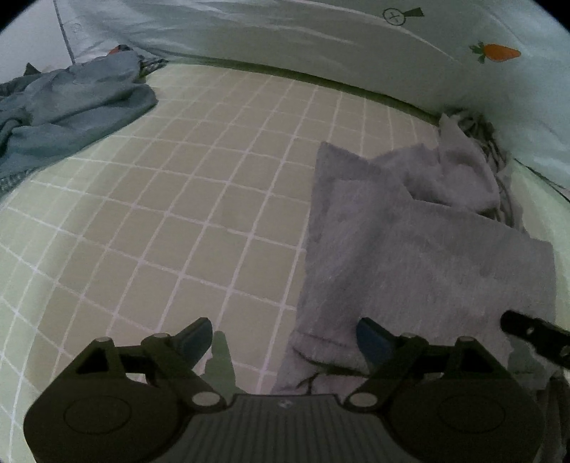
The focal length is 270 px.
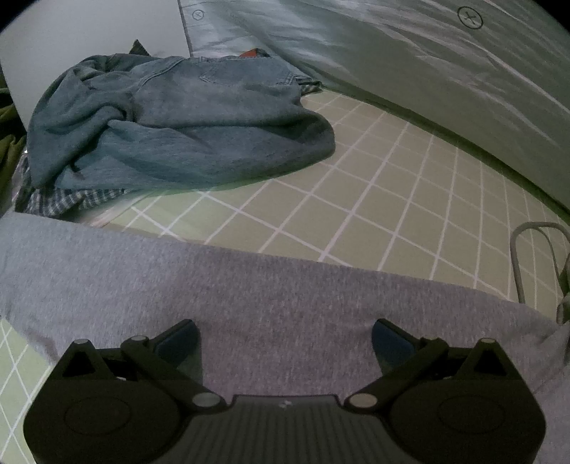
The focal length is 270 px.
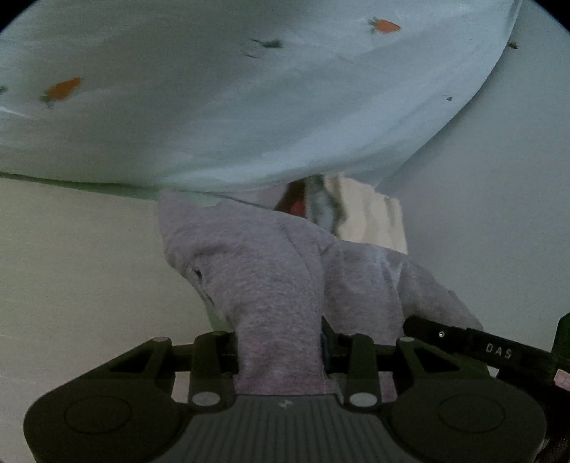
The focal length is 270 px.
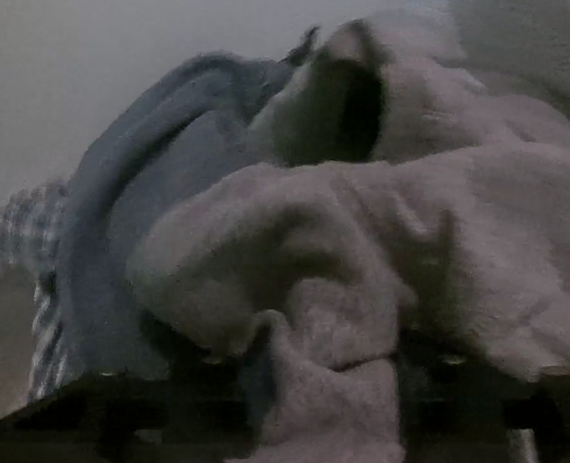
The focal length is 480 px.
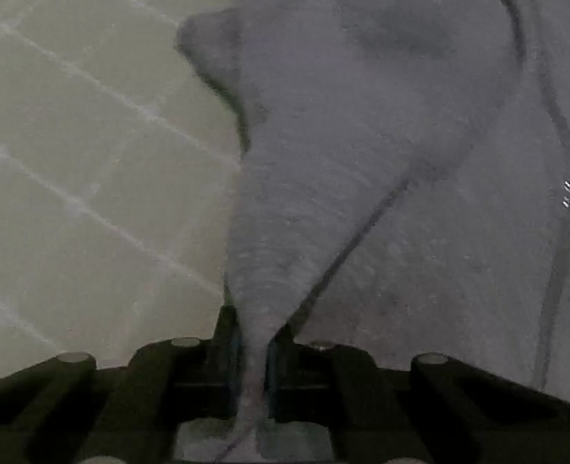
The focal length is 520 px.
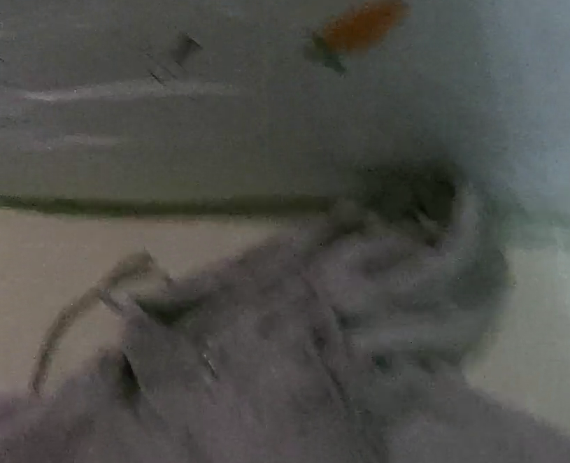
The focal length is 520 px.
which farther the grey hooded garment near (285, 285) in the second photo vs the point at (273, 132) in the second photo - The point at (273, 132) in the second photo
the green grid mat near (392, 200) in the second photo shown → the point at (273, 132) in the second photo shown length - 13.1 centimetres
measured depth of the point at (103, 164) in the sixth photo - 46.7 centimetres
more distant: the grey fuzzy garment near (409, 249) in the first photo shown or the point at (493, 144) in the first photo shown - The point at (493, 144) in the first photo shown
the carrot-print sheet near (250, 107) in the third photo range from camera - 39.4 centimetres
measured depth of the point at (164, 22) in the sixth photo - 34.7 centimetres
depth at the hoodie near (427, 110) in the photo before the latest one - 20.6 centimetres
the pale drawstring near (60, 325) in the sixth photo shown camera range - 39.2 centimetres
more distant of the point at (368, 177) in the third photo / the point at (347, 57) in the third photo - The point at (368, 177) in the third photo
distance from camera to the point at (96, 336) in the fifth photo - 16.6 centimetres
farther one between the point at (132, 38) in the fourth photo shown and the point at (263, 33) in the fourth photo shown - The point at (263, 33) in the fourth photo shown
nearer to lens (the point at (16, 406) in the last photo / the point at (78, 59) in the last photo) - The point at (16, 406) in the last photo
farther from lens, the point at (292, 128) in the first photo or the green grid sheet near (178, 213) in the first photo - The point at (292, 128) in the first photo
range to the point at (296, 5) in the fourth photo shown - 30.9 centimetres
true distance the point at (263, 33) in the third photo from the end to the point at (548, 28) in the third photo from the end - 20.2 centimetres
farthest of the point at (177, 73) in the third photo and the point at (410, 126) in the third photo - The point at (410, 126) in the third photo
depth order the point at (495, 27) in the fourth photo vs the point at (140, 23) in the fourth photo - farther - The point at (495, 27) in the fourth photo
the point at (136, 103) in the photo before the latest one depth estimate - 19.8 centimetres
